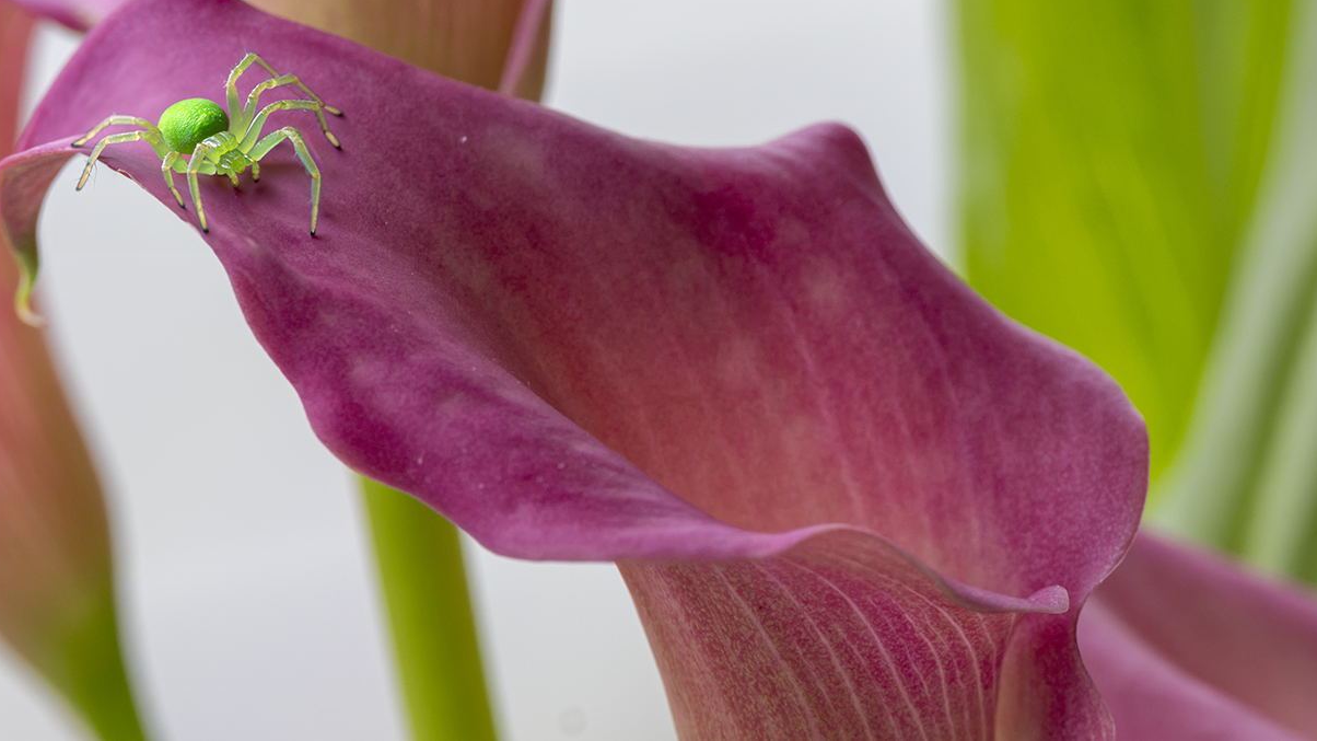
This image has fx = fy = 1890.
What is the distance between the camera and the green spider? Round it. about 11 cm
